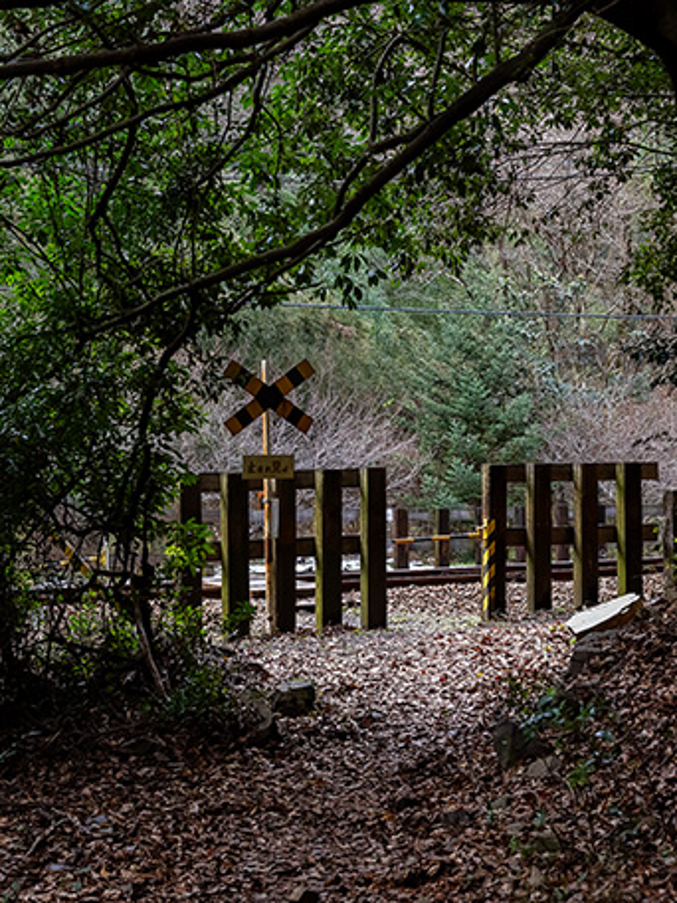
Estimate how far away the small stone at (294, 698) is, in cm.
786.7
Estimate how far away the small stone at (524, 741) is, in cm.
619.9
